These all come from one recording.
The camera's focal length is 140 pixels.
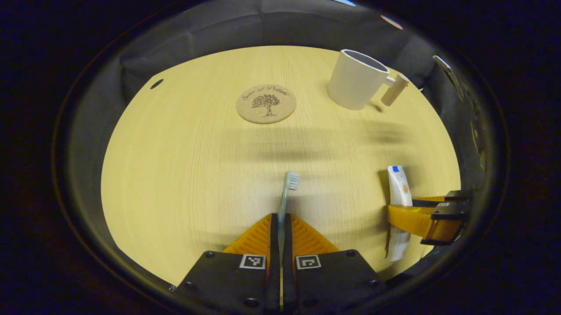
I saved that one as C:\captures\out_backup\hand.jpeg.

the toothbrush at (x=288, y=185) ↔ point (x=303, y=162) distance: 3.7cm
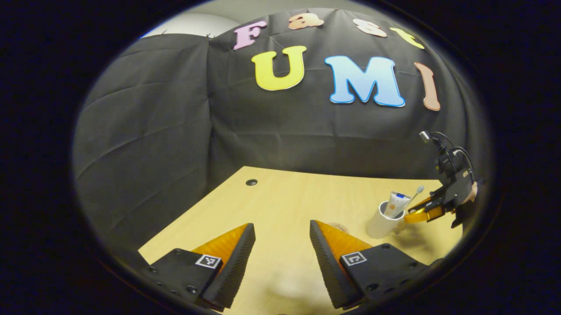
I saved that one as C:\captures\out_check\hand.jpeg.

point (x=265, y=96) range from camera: 73.4cm
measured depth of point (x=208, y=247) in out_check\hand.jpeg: 8.1cm
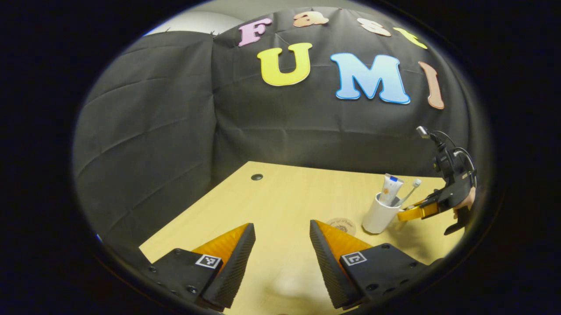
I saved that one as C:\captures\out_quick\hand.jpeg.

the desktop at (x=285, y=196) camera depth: 53.4cm
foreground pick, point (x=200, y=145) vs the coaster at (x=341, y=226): the coaster at (x=341, y=226)
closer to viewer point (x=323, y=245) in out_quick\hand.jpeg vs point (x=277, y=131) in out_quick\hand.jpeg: point (x=323, y=245) in out_quick\hand.jpeg
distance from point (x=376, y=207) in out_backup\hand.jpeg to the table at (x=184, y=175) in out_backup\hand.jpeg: 25.5cm
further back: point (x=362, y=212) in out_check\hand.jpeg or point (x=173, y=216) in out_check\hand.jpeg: point (x=173, y=216) in out_check\hand.jpeg
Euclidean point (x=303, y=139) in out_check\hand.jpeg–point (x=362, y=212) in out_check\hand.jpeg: 51.8cm
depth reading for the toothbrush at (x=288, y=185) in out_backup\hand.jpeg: 14.3cm
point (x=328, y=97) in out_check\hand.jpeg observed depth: 62.7cm
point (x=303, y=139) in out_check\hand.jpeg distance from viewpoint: 75.2cm
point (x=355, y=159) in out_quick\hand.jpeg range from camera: 68.2cm
